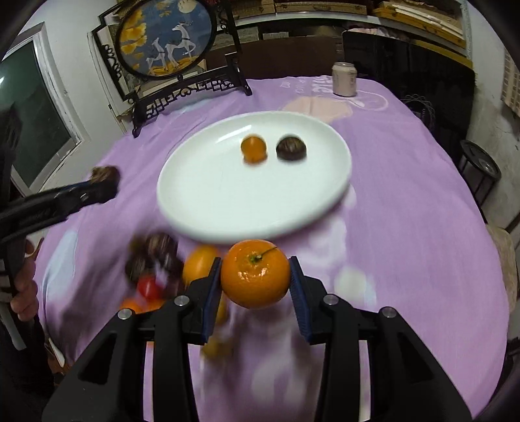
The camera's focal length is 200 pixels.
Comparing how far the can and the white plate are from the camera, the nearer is the white plate.
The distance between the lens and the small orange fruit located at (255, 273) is 98 millimetres.
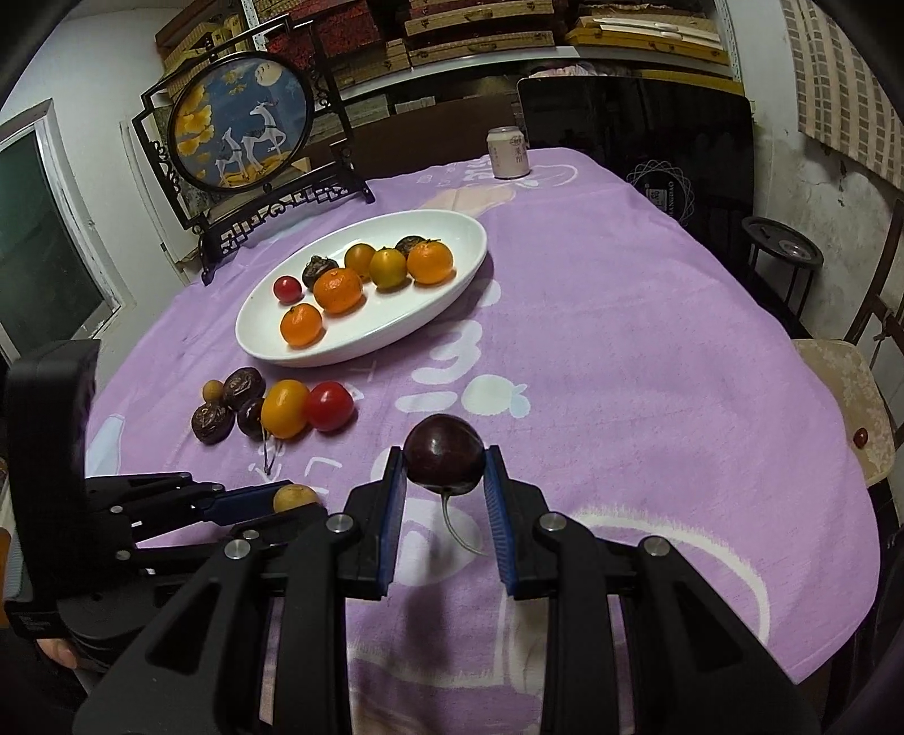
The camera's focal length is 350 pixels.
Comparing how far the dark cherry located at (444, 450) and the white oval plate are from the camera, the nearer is the dark cherry.
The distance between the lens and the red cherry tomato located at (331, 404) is 203 millimetres.
